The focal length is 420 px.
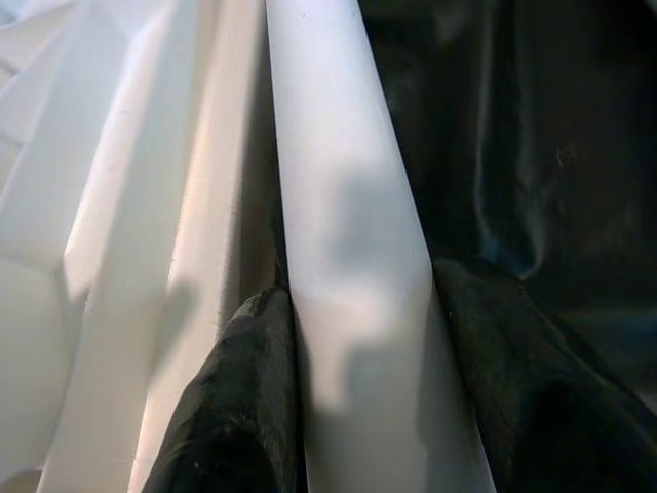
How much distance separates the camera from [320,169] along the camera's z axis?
10.2cm

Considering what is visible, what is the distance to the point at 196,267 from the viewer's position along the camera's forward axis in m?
0.13

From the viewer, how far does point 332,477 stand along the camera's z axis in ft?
0.25

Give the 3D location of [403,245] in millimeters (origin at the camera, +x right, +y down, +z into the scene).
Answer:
(17, 1, 91)

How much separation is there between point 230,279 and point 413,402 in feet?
0.21

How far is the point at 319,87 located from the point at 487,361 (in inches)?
3.28

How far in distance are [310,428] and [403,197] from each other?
55 millimetres

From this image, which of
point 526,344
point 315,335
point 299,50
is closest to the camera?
point 526,344

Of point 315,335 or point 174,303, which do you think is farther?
point 174,303

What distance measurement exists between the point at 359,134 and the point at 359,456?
0.07 meters

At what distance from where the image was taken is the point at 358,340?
0.267ft

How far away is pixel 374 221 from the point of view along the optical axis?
93 mm

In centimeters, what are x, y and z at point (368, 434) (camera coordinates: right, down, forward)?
(0.7, 3.5, 7.5)

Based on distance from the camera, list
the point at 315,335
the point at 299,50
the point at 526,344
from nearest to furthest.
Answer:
the point at 526,344, the point at 315,335, the point at 299,50

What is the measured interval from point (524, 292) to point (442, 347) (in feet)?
0.07

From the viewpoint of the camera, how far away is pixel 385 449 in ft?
0.24

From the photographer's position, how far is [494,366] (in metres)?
0.06

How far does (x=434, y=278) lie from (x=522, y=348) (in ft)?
0.10

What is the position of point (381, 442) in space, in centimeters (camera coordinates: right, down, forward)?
(0.9, 3.6, 7.4)

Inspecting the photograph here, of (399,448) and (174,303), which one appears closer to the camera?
(399,448)

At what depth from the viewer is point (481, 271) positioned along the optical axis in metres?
0.08

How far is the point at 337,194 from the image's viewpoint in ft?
0.32

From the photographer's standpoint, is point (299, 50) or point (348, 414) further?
point (299, 50)
